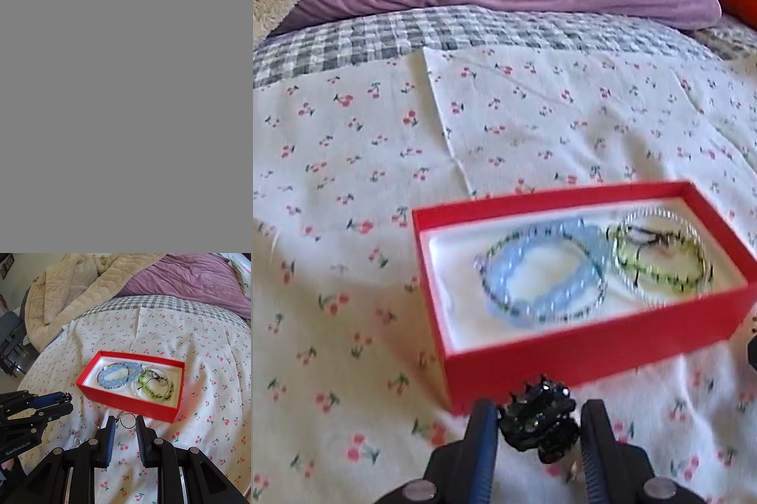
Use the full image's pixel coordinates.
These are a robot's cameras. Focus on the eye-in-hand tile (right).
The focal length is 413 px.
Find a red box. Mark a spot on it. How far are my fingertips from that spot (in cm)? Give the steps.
Where the fingertips would meet: at (535, 417), depth ≈ 13.1 cm
Red box: at (594, 350), depth ≈ 18.8 cm
Ahead = object depth - fingertip depth = 18.8 - 13.1 = 5.7 cm
Right of the fingertips ≈ 2.7 cm
Down from the fingertips ≈ -1.6 cm
Total distance = √(ahead² + right² + down²) = √(5.7² + 2.7² + (-1.6)²) = 6.5 cm
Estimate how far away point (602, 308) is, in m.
0.199
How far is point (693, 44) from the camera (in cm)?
50.2
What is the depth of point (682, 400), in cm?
21.6
